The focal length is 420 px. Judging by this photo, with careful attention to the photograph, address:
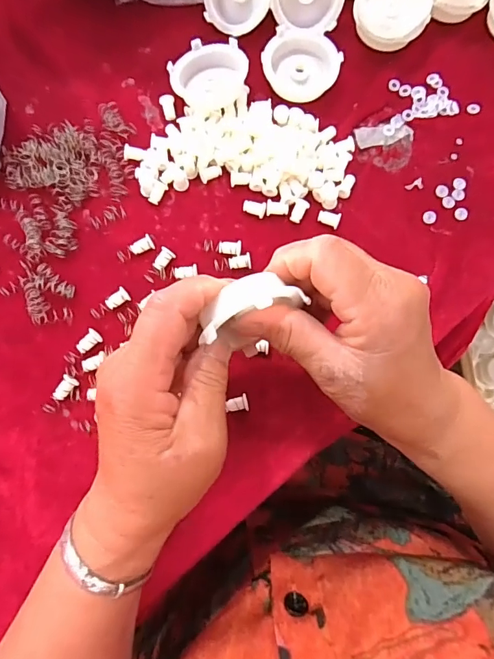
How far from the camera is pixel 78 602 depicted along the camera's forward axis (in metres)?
0.196

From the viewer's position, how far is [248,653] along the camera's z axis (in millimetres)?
202

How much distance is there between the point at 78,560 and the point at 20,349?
15.6 centimetres

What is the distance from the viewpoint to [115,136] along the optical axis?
31.9 centimetres

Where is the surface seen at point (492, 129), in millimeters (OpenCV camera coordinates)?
(196, -160, 333)

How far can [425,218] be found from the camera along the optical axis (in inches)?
12.56

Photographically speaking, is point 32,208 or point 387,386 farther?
point 32,208

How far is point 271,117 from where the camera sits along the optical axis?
0.319 metres

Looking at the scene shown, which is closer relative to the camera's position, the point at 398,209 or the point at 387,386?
the point at 387,386

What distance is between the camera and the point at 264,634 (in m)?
0.207

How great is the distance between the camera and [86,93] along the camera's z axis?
0.335 m

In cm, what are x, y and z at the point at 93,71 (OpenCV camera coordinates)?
(-12.3, -20.8, 34.1)

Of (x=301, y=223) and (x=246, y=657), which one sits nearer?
(x=246, y=657)

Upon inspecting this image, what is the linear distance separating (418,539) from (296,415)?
4.94 inches

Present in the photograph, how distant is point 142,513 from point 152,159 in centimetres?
24.6

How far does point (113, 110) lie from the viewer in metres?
0.322

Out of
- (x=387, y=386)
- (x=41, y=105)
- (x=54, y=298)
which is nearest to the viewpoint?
(x=387, y=386)

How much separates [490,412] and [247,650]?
17.6 centimetres

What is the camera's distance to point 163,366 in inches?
7.13

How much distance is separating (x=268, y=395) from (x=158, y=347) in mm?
133

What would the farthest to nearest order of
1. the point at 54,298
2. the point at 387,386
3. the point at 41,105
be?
the point at 41,105
the point at 54,298
the point at 387,386

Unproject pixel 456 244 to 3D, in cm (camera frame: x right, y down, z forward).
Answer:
(15.6, -6.3, 31.3)

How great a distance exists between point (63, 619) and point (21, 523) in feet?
0.325
